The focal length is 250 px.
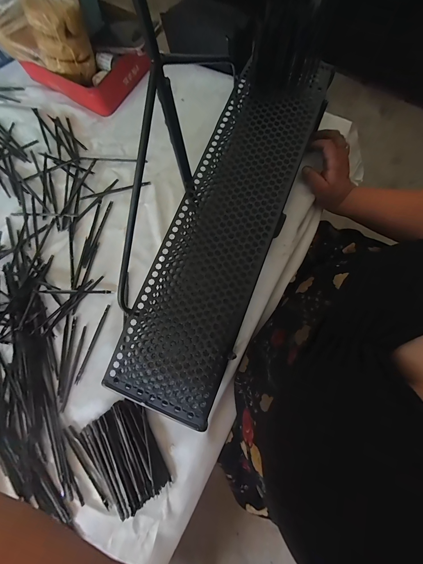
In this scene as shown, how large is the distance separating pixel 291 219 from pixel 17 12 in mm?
587

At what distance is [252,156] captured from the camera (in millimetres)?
377

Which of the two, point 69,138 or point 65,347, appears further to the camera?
point 69,138

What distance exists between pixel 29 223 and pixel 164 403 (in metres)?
0.40

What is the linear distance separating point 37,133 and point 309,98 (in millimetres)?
516

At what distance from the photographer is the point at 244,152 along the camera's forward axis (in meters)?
0.38

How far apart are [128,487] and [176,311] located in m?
0.26

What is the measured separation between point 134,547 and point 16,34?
2.809ft

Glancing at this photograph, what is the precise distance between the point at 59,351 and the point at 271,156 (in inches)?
18.12

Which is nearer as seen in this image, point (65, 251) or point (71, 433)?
point (71, 433)

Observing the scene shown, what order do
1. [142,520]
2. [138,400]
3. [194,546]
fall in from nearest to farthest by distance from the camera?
[138,400] < [142,520] < [194,546]

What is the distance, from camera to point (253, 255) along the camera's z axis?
344 mm

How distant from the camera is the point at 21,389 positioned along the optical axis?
38.9 centimetres

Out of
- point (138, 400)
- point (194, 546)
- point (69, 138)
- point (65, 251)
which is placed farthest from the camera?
point (194, 546)

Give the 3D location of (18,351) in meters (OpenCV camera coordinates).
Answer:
(-0.315, 0.113, 0.405)

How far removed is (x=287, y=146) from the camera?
377mm

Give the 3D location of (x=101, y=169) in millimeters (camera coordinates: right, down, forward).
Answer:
(-212, -217, 477)

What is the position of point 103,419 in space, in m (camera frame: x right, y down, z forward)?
(-0.163, 0.208, 0.376)

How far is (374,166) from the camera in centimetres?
102.3

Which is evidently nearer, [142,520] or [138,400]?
[138,400]

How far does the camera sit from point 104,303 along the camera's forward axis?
0.42m

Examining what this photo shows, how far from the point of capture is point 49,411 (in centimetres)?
38.8

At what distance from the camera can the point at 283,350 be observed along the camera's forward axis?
0.34 metres
